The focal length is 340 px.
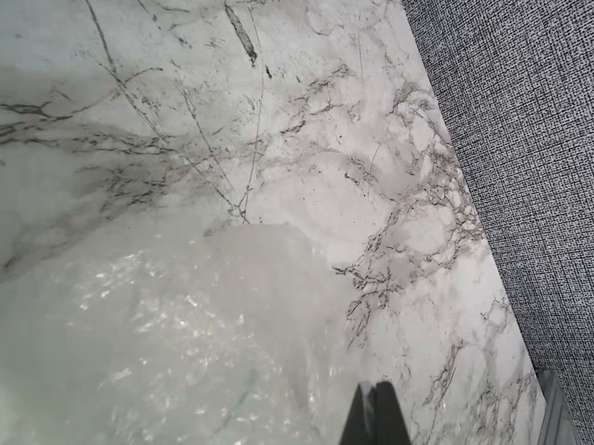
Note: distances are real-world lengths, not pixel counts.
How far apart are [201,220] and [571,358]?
602 millimetres

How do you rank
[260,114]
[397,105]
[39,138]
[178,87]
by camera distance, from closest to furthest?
1. [39,138]
2. [178,87]
3. [260,114]
4. [397,105]

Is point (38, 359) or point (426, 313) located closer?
point (38, 359)

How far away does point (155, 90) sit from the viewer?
22.2 centimetres

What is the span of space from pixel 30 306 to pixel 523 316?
0.612m

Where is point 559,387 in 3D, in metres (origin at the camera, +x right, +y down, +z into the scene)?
(0.437, 0.261, 0.498)

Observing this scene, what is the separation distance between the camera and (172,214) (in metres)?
0.213

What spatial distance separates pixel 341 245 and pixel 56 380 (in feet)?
0.597

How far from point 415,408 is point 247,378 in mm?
173

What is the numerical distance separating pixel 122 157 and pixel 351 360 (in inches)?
7.86

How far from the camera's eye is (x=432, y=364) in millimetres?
322

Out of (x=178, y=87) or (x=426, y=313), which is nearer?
(x=178, y=87)

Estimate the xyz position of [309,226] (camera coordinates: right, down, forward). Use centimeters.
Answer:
(1.3, 0.3, 26.7)

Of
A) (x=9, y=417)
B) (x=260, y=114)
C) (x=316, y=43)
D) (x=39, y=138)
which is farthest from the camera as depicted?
(x=316, y=43)

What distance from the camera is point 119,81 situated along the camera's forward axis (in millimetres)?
211

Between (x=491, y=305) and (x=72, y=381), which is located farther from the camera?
(x=491, y=305)

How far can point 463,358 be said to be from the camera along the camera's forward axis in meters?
0.357

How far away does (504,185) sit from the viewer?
1.543 feet

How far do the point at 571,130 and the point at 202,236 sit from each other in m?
0.468

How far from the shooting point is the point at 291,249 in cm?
25.4

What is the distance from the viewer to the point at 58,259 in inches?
7.17

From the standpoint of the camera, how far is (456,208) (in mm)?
412

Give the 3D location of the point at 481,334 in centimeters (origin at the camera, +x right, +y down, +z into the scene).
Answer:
(23.2, 13.2, 39.1)
